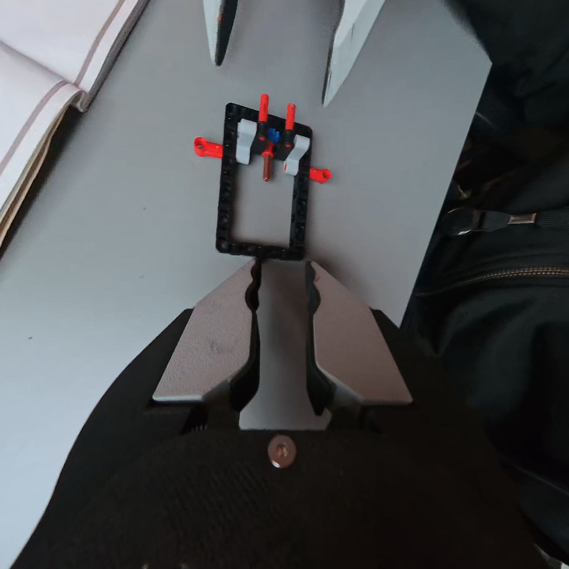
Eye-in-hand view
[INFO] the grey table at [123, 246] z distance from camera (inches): 5.1
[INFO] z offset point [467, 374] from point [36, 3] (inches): 3.3
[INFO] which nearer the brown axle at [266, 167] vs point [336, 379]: point [336, 379]
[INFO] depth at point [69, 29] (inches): 4.7
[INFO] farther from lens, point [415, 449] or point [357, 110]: point [357, 110]
